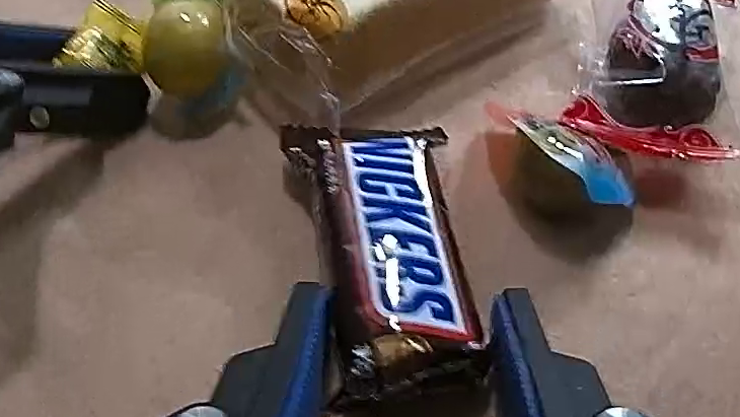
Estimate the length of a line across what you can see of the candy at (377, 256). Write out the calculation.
Real size ≈ 2.5 cm
Endpoints: (325, 266), (454, 242)
Size in the image = √((454 - 325)² + (266 - 242)²) = 131 px
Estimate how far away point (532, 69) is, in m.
0.191
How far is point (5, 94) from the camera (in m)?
0.115
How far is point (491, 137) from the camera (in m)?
0.170
